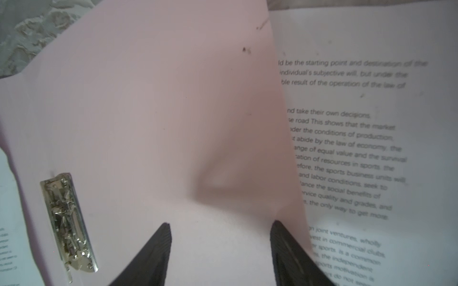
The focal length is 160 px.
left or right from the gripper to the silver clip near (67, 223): left
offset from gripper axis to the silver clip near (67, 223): left: 15.6 centimetres and down: 6.2 centimetres
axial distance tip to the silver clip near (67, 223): 5.3 centimetres
